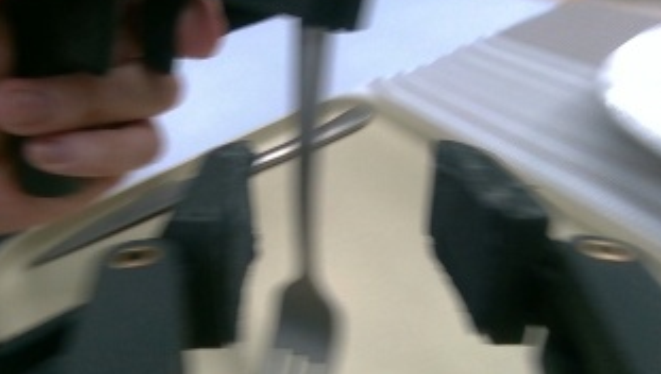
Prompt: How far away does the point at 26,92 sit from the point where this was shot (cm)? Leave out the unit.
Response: 13.4

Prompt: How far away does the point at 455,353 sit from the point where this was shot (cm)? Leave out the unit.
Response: 18.7

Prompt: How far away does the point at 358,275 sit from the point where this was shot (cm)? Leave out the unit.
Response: 22.2

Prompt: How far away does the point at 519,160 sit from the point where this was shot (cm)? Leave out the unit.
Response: 27.9

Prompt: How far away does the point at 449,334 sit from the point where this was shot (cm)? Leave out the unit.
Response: 19.4

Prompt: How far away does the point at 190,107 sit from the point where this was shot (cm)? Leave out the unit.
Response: 37.2

